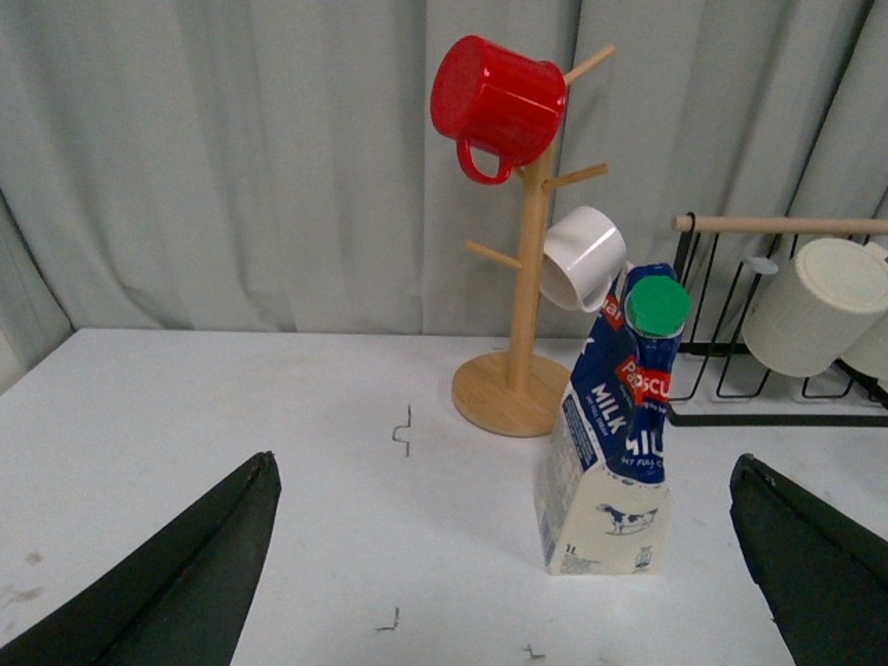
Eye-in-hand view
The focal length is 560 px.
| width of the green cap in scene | 3.1 cm |
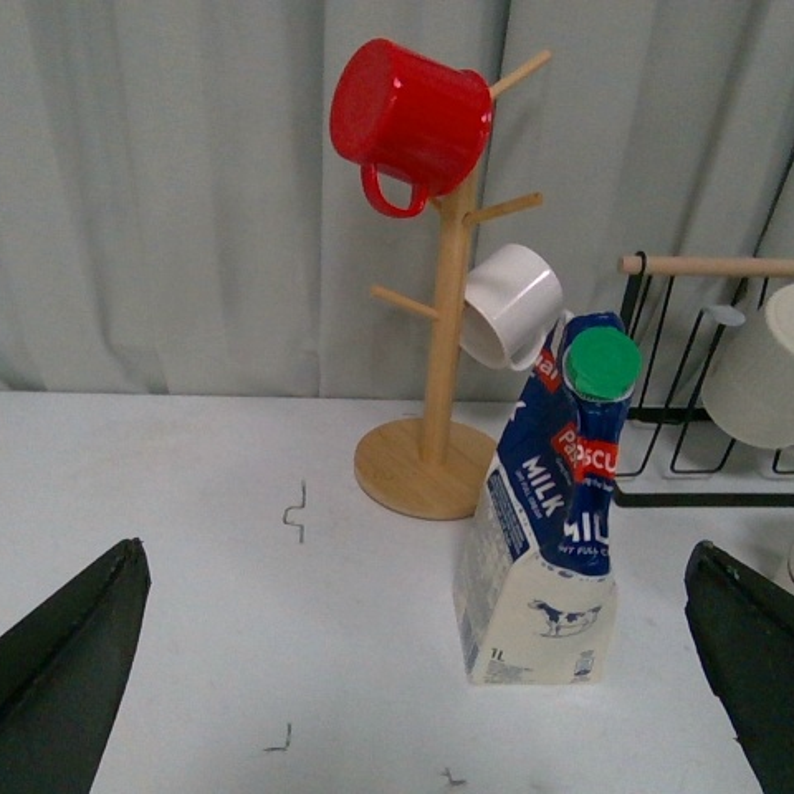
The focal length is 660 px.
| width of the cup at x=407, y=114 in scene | 9.1 cm |
